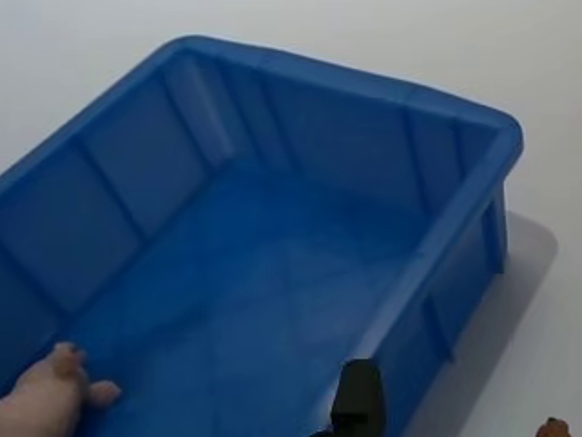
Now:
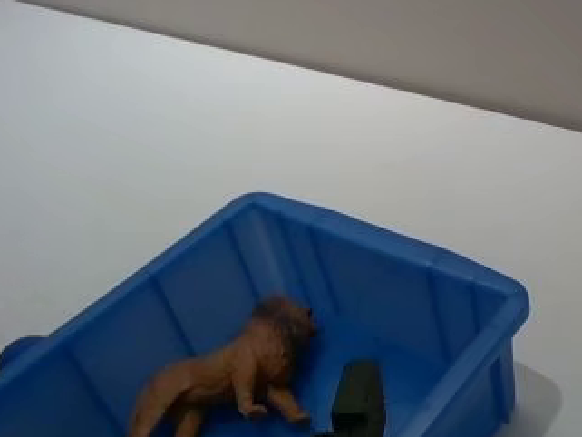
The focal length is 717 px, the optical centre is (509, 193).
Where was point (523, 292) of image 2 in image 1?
[515, 127]
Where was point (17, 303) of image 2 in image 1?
out of view
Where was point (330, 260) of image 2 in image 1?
[284, 106]
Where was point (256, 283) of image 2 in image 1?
[199, 140]
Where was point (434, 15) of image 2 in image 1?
out of view
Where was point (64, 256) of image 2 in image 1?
out of view
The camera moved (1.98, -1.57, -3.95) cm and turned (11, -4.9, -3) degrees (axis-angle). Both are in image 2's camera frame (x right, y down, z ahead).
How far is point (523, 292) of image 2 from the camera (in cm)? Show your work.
In image 1: (515, 127)
Lens distortion: small
Corrected for the turn = (515, 127) rotated by (-11, 4.9, 3) degrees = (577, 267)
Shift in x = 577 - 523 = 54 px
Pixels from centre = 577 - 509 = 68 px
Depth = (focal length * move right - pixels from centre * move ahead) / shift = (717 * 1.98 - 68 * (-3.95)) / 54 = (1419.66 - (-268.6)) / 54 = 1688.26 / 54 = 31.3 cm
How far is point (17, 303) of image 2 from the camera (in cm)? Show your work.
In image 1: out of view, so can't triangulate
Depth: about 44.2 cm
